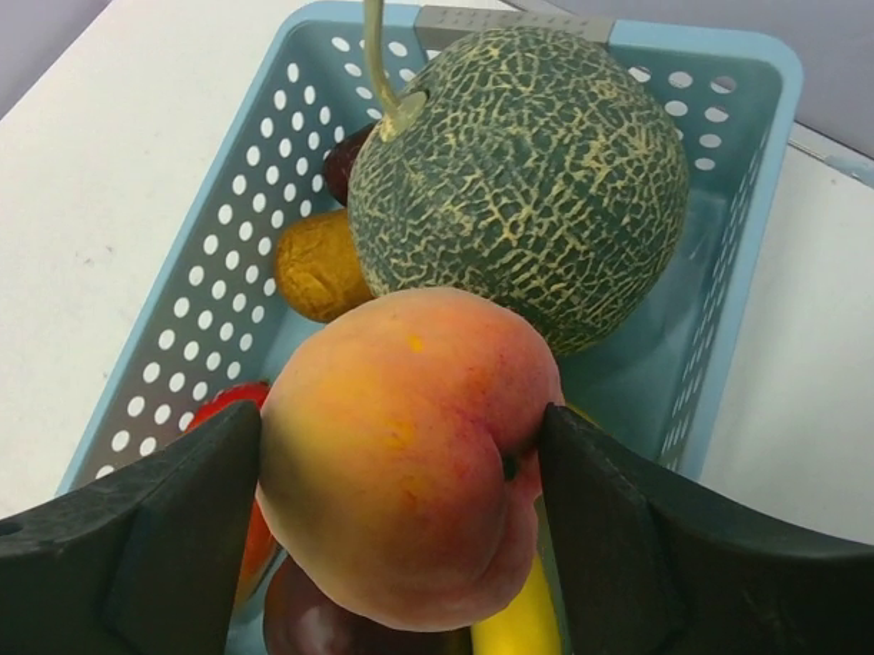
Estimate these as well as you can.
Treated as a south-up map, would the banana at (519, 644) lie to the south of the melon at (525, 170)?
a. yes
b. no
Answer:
b. no
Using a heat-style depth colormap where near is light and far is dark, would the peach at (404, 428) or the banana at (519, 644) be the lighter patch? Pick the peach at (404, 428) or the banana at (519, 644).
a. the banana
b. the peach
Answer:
b. the peach
